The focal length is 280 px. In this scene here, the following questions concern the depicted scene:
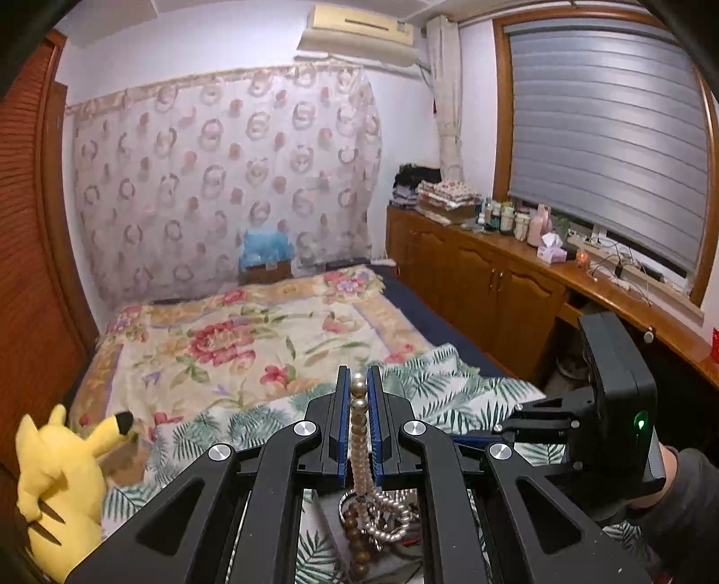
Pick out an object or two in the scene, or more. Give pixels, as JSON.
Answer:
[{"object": "white pearl necklace", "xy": [360, 444]}]

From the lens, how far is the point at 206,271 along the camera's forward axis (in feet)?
5.76

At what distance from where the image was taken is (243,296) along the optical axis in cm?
121.4

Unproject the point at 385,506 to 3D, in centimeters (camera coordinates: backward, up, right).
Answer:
(-21.3, -19.2, 2.5)

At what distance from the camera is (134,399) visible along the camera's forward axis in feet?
1.98

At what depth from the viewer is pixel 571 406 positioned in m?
0.16

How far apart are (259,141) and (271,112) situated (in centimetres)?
23.0

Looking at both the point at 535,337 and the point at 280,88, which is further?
the point at 280,88

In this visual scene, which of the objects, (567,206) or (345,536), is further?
(567,206)

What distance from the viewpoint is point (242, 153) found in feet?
4.97

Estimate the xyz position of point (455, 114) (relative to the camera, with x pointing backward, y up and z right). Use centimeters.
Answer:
(-159.1, 141.3, 71.3)

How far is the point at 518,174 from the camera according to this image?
1468 mm

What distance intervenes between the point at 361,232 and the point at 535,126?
1.53m

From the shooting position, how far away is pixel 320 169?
70.06 inches

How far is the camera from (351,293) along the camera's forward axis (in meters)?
1.29

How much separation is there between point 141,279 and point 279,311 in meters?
1.31

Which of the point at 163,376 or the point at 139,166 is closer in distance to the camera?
the point at 163,376

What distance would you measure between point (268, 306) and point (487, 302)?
45.03 inches
